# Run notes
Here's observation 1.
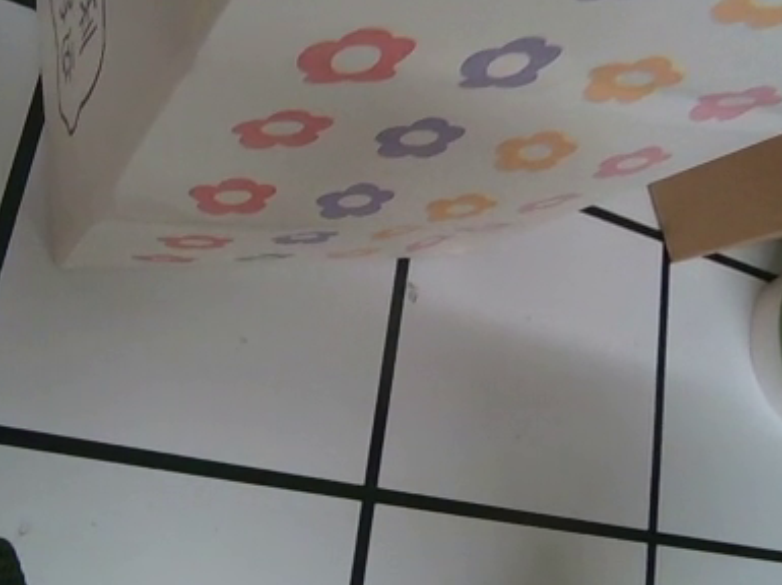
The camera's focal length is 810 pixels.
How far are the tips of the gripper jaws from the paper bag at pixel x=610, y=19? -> 7.0 centimeters
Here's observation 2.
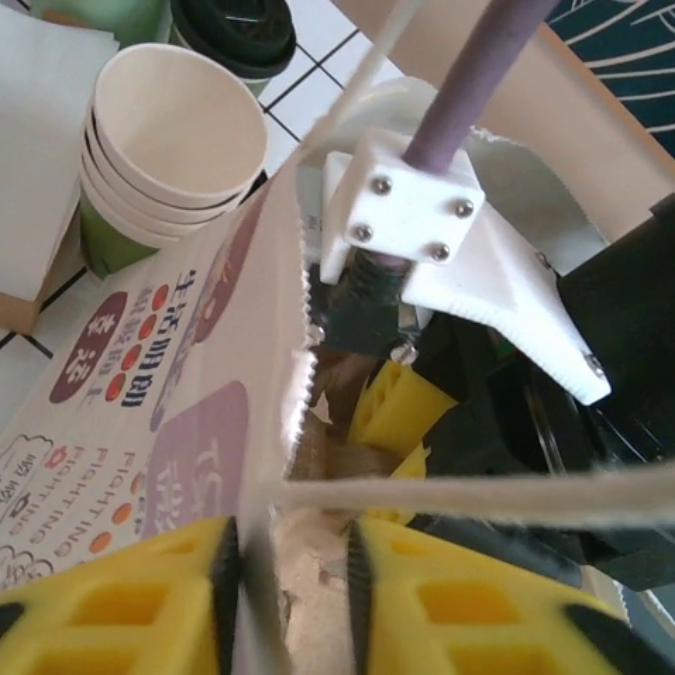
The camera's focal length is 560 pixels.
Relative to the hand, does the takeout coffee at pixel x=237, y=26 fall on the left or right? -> left
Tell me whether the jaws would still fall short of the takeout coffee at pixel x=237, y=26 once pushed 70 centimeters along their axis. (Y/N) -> N
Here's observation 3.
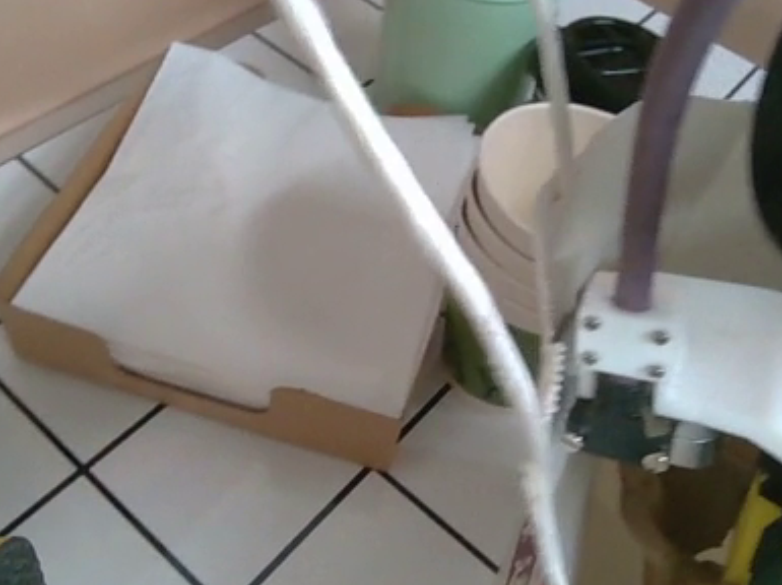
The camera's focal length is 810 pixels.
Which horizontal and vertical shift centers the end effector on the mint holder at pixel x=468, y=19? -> 3.3 centimeters to the right; 0.7 centimeters up
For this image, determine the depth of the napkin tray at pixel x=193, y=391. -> 39.5 centimeters
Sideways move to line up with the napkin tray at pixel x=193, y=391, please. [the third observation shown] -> 10.5 centimeters to the left
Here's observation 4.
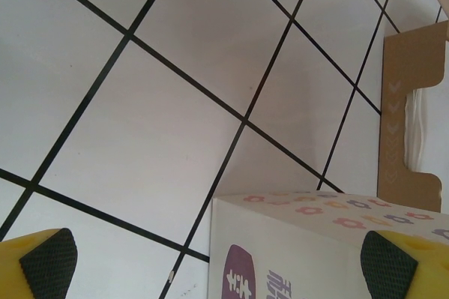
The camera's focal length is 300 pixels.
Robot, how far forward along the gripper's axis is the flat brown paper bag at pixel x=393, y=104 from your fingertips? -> 21.7 centimeters
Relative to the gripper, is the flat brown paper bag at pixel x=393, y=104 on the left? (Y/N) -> N
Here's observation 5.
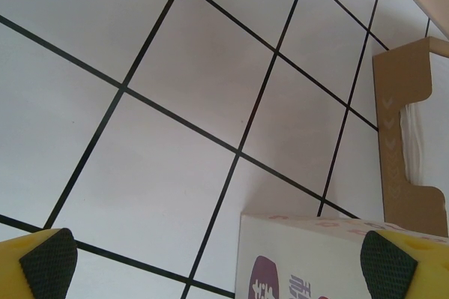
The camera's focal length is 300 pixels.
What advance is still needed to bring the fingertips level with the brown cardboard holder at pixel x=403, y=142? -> 19.2 centimeters
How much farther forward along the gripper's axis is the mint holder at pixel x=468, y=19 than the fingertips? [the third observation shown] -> 39.8 centimeters
